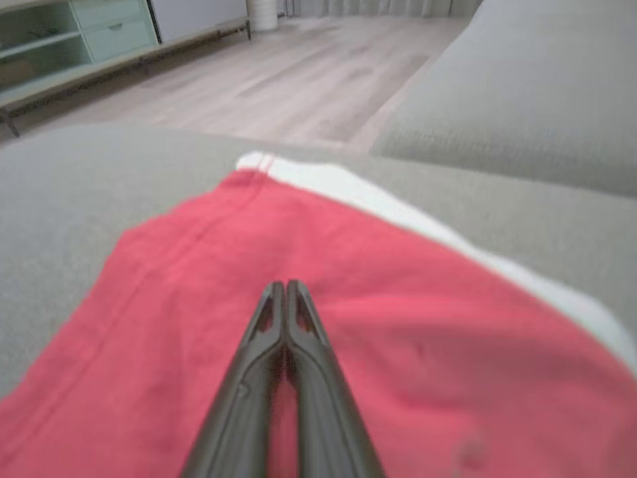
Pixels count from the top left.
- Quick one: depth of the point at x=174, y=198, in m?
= 0.221
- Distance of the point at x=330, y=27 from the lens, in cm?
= 282.2
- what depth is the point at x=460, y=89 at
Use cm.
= 44.7
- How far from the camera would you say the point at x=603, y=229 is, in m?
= 0.191
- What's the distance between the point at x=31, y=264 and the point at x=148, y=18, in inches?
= 88.1
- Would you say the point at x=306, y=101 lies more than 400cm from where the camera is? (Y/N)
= N
